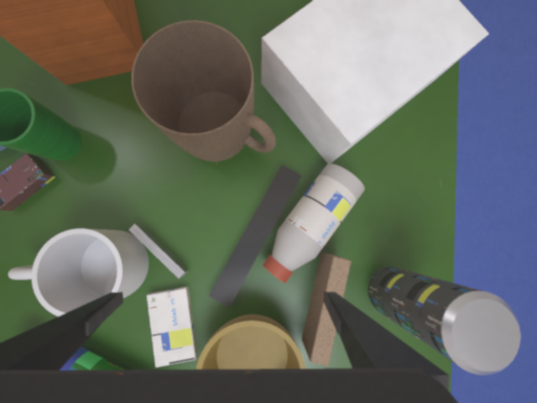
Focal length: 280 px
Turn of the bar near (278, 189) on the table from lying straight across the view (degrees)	61
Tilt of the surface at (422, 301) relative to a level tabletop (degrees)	90
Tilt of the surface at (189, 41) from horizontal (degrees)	89
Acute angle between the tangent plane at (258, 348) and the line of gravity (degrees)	90
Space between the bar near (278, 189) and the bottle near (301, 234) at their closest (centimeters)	0.9
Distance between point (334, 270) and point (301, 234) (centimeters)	4.5
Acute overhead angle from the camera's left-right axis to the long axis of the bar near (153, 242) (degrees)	43
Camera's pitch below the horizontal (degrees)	84
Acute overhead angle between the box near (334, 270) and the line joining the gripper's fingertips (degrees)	76
